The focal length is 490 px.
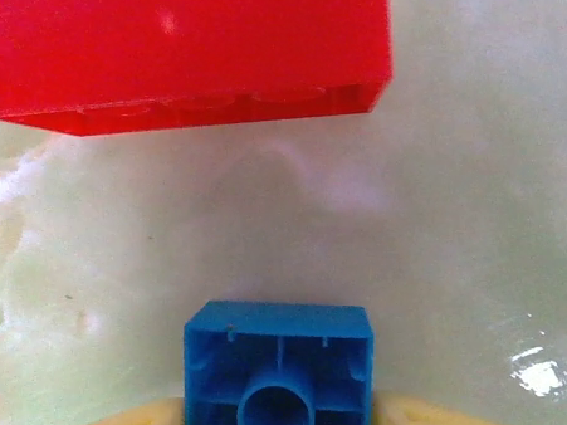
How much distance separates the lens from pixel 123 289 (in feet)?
0.352

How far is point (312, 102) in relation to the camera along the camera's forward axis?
89 millimetres

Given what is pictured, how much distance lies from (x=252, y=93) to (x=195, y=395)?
51 mm

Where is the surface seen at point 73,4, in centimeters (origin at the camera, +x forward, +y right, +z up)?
(7.4, -3.2, 3.2)

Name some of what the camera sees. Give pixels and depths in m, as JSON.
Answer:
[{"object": "small blue plastic lego brick", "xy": [278, 357], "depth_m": 0.081}]

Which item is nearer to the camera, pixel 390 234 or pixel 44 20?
pixel 44 20

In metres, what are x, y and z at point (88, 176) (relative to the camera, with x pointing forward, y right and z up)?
(0.107, -0.043, 0.008)

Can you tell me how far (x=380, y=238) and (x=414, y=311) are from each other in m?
0.017

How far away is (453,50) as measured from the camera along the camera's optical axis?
99mm

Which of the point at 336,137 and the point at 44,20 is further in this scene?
the point at 336,137

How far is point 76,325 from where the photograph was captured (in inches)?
4.29

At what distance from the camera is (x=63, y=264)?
10.8 cm

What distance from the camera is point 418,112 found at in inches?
3.93

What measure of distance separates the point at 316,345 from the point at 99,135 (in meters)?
0.063

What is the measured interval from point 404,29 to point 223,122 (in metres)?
0.041

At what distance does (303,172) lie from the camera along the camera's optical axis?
0.336 feet

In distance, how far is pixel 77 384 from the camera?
110mm
